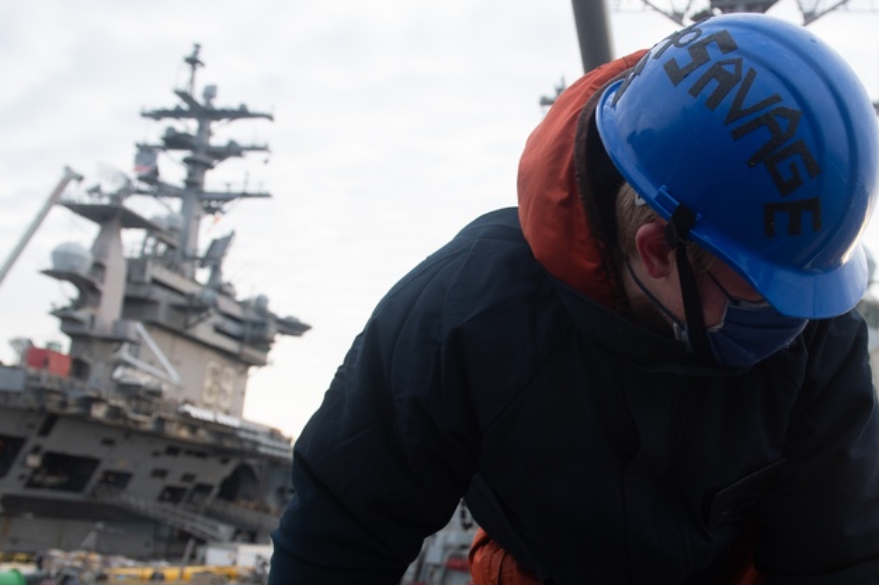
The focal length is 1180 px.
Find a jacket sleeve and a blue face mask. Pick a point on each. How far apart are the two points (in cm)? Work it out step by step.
Jacket sleeve: pixel (357, 523), depth ~ 118.8 cm
Blue face mask: pixel (737, 328), depth ~ 108.5 cm
Difference across the image ~ 41.5 cm
Depth difference = 118.8 - 108.5 = 10.3 cm
Straight-line distance = sqrt(difference across the image**2 + depth difference**2) = sqrt(41.5**2 + 10.3**2) = 42.8 cm
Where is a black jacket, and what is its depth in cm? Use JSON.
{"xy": [590, 505], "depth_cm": 117.1}
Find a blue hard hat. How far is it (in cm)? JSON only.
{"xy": [754, 153], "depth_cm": 104.2}
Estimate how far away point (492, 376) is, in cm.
114.3
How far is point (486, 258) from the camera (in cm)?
118.3
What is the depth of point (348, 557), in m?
1.185
